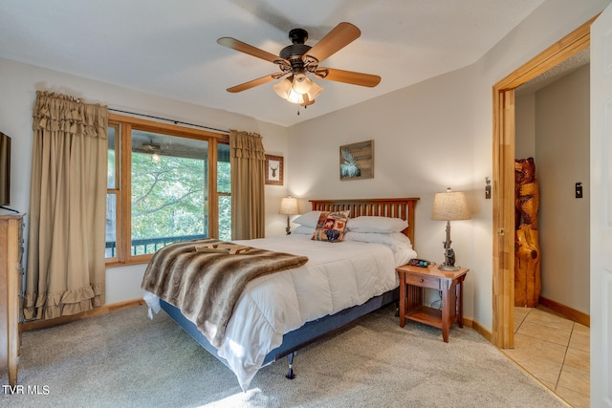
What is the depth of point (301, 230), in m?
3.889
